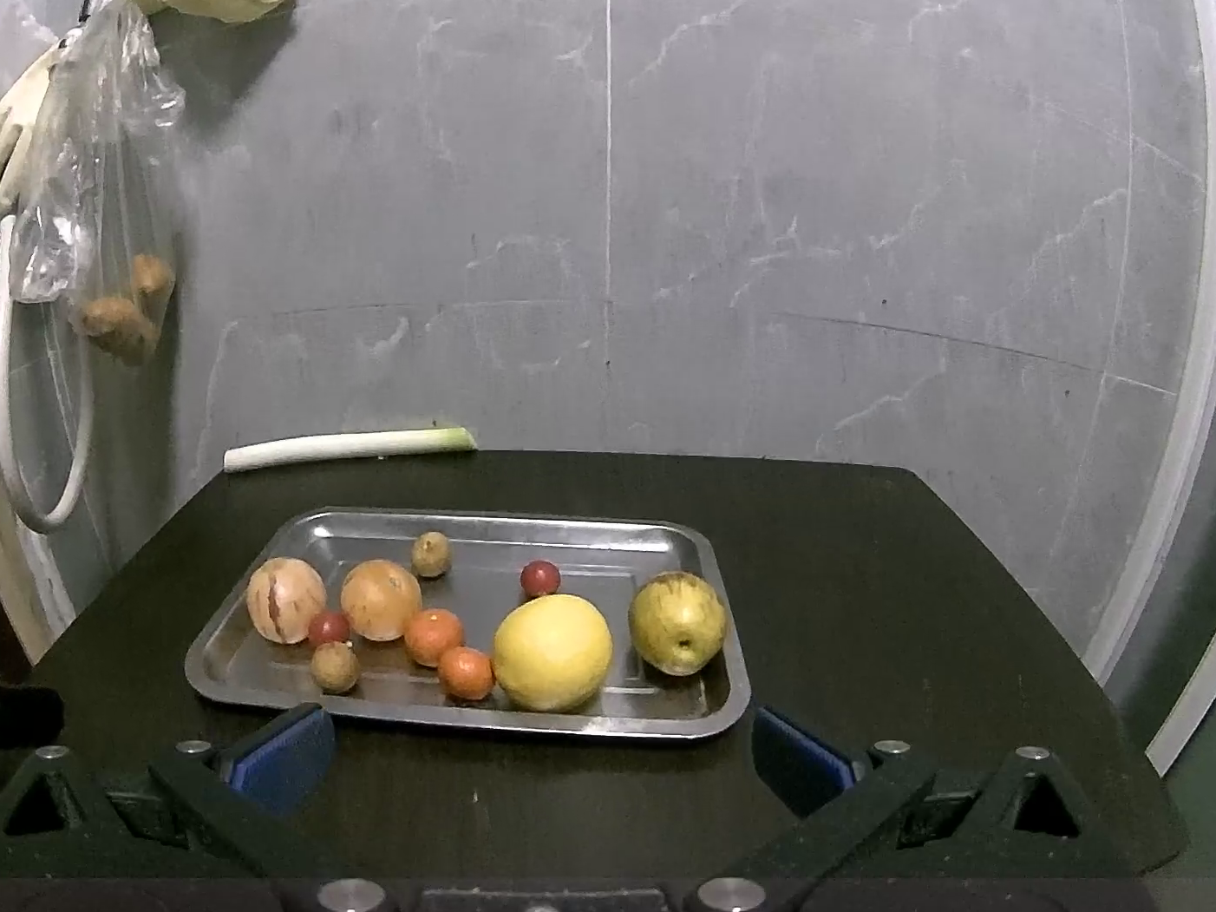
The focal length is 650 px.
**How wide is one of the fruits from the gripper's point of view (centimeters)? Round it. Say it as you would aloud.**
Six centimetres

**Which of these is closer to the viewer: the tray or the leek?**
The tray

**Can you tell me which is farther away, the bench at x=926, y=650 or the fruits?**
The bench

